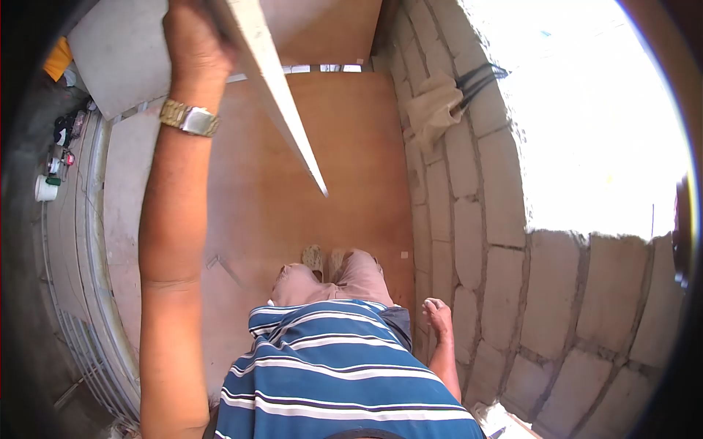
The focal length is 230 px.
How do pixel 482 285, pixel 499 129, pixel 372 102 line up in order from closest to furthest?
pixel 499 129, pixel 482 285, pixel 372 102

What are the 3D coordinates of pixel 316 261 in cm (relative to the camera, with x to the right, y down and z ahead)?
(-17.7, 17.5, 126.6)

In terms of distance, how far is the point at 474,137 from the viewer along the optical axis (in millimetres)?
739

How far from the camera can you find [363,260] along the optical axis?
2.595 ft

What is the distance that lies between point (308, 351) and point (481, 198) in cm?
81.0

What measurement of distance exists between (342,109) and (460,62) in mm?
815

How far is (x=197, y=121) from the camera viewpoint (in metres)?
0.139

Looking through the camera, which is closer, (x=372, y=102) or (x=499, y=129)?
(x=499, y=129)

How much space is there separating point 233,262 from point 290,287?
29.78 inches

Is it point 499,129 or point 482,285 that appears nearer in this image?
point 499,129

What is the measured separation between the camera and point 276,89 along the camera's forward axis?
19.1 centimetres

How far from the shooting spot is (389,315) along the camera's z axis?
56.0cm

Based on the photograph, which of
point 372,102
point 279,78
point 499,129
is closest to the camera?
point 279,78

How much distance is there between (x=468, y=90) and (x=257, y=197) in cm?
119.5

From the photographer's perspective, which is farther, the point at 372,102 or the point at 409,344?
the point at 372,102

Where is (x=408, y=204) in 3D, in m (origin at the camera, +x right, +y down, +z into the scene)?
(0.390, -0.166, 1.406)

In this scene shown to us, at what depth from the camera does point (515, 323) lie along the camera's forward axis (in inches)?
22.81

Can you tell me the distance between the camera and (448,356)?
45.6cm

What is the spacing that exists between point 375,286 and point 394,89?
138.9 centimetres

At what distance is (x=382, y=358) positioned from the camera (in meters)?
0.267

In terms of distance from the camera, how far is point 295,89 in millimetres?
1241

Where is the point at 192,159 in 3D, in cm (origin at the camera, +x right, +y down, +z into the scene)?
(-14.1, -6.4, 16.2)

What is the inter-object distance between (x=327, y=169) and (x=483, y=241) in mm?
976
